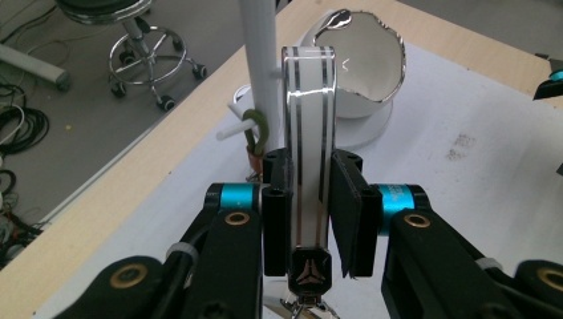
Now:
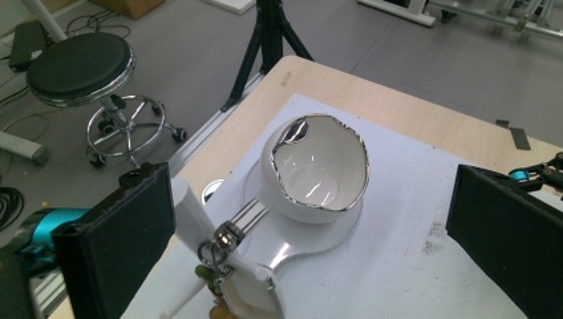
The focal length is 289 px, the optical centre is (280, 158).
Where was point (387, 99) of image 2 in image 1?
[423, 23]
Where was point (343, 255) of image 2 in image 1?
[368, 155]
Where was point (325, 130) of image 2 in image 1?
[365, 31]
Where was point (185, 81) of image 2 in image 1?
[206, 19]
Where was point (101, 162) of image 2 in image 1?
[122, 92]
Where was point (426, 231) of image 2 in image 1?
[451, 141]
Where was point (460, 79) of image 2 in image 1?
[493, 37]
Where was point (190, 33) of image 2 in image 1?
out of view
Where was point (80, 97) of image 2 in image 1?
[105, 15]
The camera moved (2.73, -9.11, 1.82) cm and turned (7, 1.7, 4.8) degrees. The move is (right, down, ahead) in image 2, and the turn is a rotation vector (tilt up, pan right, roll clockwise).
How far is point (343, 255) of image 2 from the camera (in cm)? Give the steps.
Match in image 1: (368, 155)
Lens distortion: small
Without the rotation = (368, 155) rotated by (-7, -1.7, -4.8) degrees = (360, 183)
Parallax in y = 183 − 255 = -72 px
Pixels from centre = 183 − 158 = 25 px
Depth = (focal length × move down − pixels from centre × move ahead) / parallax = (289 × (-9.11) − 25 × 1.82) / (-72) = (-2632.79 − 45.5) / (-72) = -2678.29 / (-72) = 37.2 cm
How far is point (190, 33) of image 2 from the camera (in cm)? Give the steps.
Match in image 1: out of view, so can't triangulate
Estimated depth ≈ 173.9 cm
